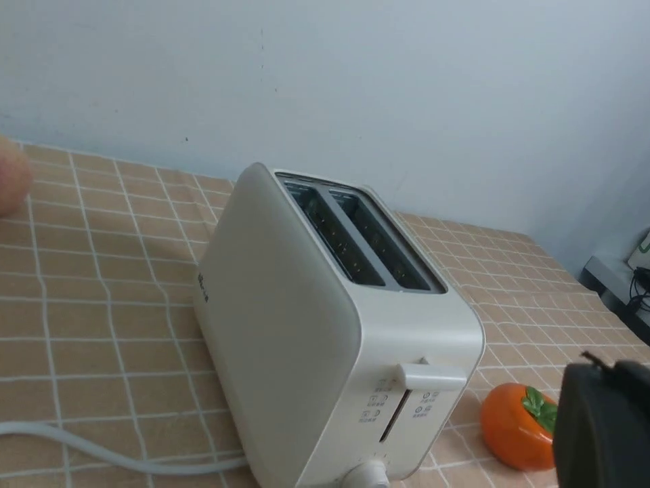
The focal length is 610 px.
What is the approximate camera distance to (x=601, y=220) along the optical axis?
1199 mm

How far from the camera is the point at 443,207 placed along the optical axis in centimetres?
103.1

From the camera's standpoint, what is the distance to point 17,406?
0.382 meters

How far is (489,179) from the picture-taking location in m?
1.032

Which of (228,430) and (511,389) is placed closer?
(228,430)

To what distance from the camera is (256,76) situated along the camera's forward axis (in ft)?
2.503

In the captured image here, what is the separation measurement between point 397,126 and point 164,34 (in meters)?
0.354

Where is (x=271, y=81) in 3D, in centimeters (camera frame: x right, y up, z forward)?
(-6.6, 20.3, 77.5)

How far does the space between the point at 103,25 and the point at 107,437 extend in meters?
0.448

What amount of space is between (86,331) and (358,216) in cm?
21.8

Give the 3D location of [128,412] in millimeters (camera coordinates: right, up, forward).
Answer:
(-129, -112, 415)

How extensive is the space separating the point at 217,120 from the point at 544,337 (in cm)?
51.6

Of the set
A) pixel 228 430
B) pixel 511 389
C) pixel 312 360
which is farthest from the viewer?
pixel 511 389

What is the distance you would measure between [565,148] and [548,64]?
17.8cm

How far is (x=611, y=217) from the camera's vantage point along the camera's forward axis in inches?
47.35

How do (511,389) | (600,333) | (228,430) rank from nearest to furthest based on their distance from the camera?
(228,430) < (511,389) < (600,333)

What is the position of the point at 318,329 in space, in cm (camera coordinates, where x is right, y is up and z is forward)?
(-0.4, -5.0, 35.8)

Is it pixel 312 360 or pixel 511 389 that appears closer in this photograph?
pixel 312 360

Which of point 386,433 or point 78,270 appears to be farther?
point 78,270

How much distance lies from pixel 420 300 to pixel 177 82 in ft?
1.550

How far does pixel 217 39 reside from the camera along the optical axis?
2.350ft

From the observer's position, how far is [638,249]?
128.6 cm

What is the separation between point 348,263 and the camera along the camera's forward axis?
407 millimetres
